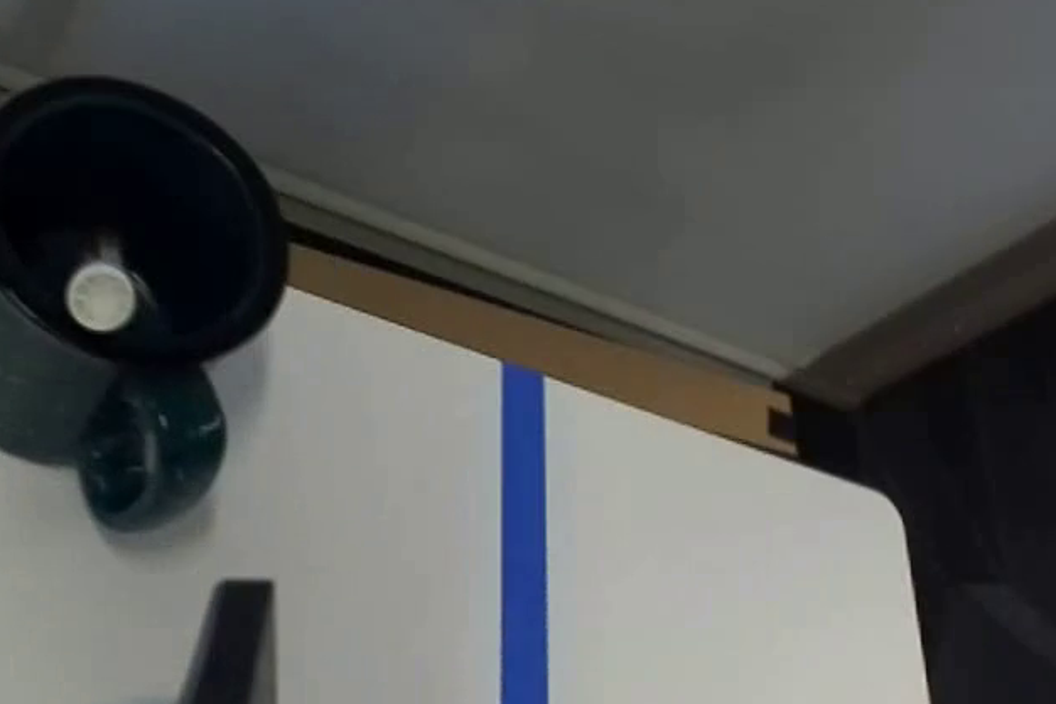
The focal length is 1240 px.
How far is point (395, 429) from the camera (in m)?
0.52
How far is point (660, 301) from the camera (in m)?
1.76
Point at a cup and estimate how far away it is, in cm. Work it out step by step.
Pixel: (16, 363)
Opposite edges: (36, 463), (170, 97)
Span in pixels = √((170 - 36)² + (463 - 97)²) = 390 px
Real span ≈ 13.0 cm
Distance = focal length × real span / span in pixels = 1240 × 13.0 / 390 = 41.3 cm
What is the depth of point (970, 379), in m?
2.19
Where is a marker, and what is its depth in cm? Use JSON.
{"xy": [103, 296], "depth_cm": 34.9}
